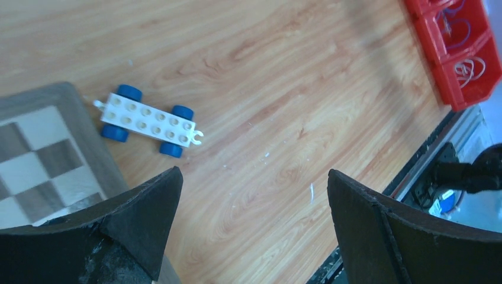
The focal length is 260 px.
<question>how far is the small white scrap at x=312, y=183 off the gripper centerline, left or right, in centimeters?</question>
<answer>Right: 9.6 cm</answer>
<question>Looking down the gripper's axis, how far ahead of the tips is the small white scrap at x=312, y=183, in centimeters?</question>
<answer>13.9 cm</answer>
